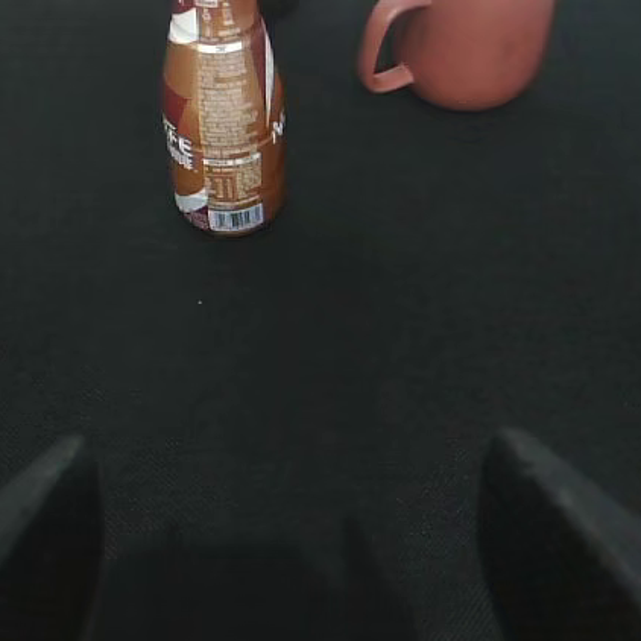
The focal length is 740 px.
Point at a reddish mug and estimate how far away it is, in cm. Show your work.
Pixel: (465, 44)
Edge pixels: (359, 55), (543, 55)
Apparent span = 543 − 359 = 184 px
Physical span ≈ 10.3 cm
Distance = focal length × physical span ÷ apparent span = 740 × 10.3 ÷ 184 = 41.4 cm
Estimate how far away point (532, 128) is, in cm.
41.5
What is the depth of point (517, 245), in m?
0.364
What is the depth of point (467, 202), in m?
0.382
